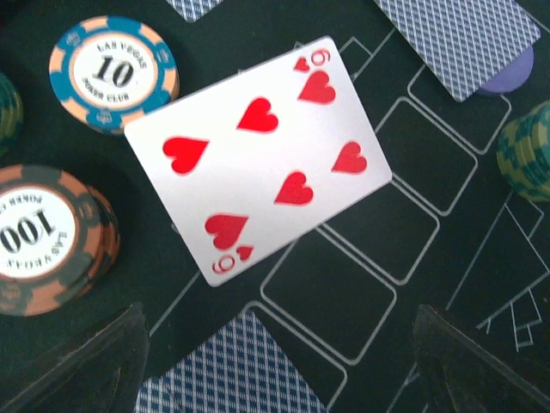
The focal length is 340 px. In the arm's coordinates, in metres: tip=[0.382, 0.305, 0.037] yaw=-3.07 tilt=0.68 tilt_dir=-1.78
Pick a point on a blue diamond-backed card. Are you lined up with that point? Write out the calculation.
Blue diamond-backed card: pixel (239, 372)
Spot straight below the gripper: (265, 314)
Offset right in the picture ≈ -0.008 m
Offset up in the picture ≈ -0.019 m
Picture right, in the arm's axes = (cos(yaw), sin(yaw)) = (cos(-3.07), sin(-3.07)) = (-0.997, -0.072)
Picture up, in the arm's axes = (-sin(yaw), cos(yaw)) = (0.072, -0.997)
Move = offset right × picture right + offset up × picture up = -0.008 × (-0.997, -0.072) + (-0.019) × (0.072, -0.997) = (0.007, 0.020) m
Goal = tip + move = (0.382, 0.305) + (0.007, 0.020) = (0.389, 0.325) m
Distance to move = √(0.007² + 0.020²) = 0.021 m
Lined up (within 0.02 m)? 0.021 ≥ 0.02, so no
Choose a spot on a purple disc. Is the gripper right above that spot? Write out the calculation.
Purple disc: pixel (512, 77)
Spot straight below the gripper: (265, 314)
Offset right in the picture ≈ 0.115 m
Offset up in the picture ≈ 0.103 m
Picture right, in the arm's axes = (cos(yaw), sin(yaw)) = (cos(-3.07), sin(-3.07)) = (-0.997, -0.072)
Picture up, in the arm's axes = (-sin(yaw), cos(yaw)) = (0.072, -0.997)
Move = offset right × picture right + offset up × picture up = 0.115 × (-0.997, -0.072) + 0.103 × (0.072, -0.997) = (-0.107, -0.111) m
Goal = tip + move = (0.382, 0.305) + (-0.107, -0.111) = (0.275, 0.194) m
Distance to move = √((-0.107)² + (-0.111)²) = 0.154 m
Lined up (within 0.02 m)? 0.154 ≥ 0.02, so no
